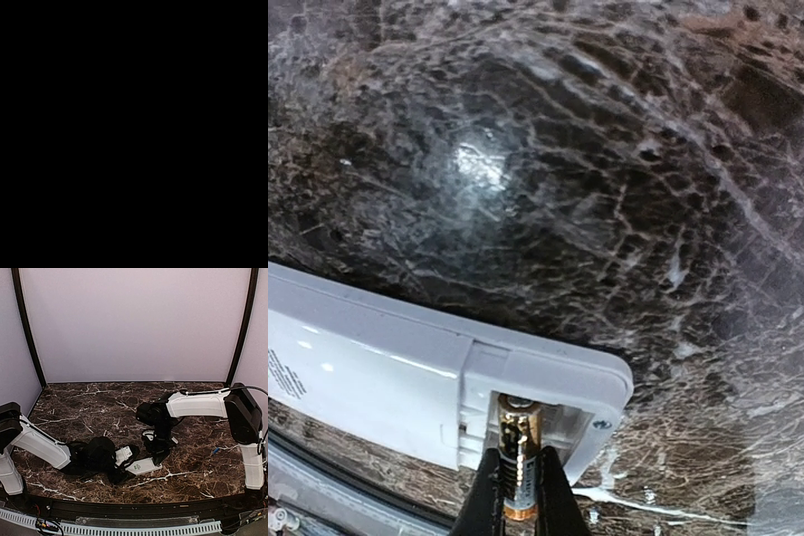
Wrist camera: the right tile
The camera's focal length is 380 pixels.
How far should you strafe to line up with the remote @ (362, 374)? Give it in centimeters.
3.5 cm left

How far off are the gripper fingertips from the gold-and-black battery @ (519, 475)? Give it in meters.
0.011 m

